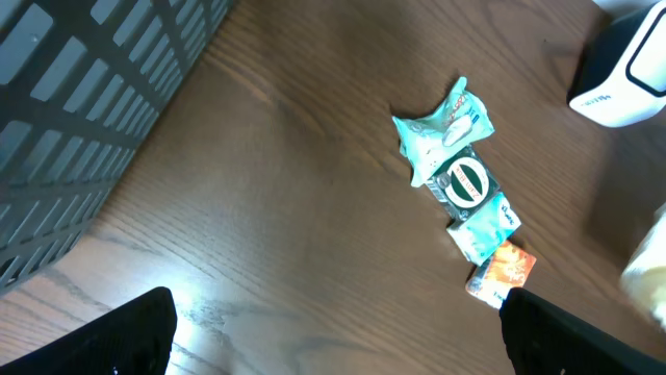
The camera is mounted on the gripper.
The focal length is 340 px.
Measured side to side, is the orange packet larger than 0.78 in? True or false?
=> true
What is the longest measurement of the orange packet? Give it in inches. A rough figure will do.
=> 3
